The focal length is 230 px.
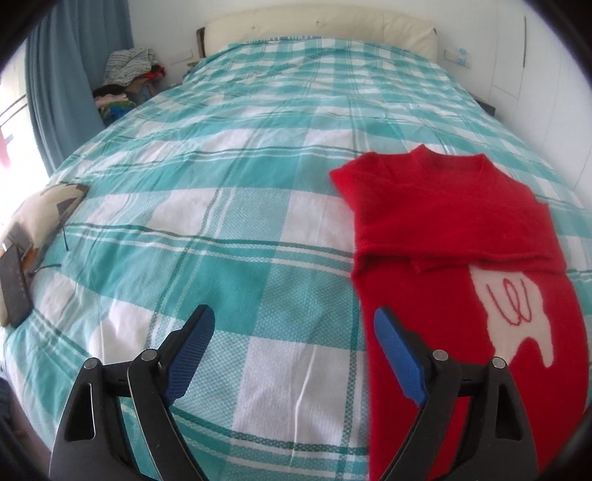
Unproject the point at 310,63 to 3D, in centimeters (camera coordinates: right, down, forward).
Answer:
(7.8, -93.6, 94.2)

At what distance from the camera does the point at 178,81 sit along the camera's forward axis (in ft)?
4.847

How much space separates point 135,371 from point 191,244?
18.2 centimetres

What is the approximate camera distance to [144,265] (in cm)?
20.8

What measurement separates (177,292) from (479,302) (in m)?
0.281

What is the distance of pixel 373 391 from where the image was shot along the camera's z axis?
4.93 inches

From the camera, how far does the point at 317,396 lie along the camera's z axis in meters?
0.128

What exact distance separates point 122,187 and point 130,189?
32 mm

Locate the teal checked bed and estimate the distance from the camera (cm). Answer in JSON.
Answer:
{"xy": [228, 206], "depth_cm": 25.6}

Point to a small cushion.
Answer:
[40, 218]

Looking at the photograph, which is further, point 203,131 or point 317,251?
point 203,131

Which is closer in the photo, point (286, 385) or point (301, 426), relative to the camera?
point (301, 426)

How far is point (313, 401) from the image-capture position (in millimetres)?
125

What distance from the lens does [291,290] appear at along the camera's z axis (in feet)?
0.613

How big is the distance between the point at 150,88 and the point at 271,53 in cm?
119.9

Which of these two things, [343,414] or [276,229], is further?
[276,229]

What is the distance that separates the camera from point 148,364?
6.0 centimetres

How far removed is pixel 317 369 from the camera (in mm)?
141

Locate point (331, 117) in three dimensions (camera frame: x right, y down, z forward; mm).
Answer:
(71, -249, 411)

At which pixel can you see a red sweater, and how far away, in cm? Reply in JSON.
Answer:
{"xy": [454, 236], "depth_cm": 19.6}
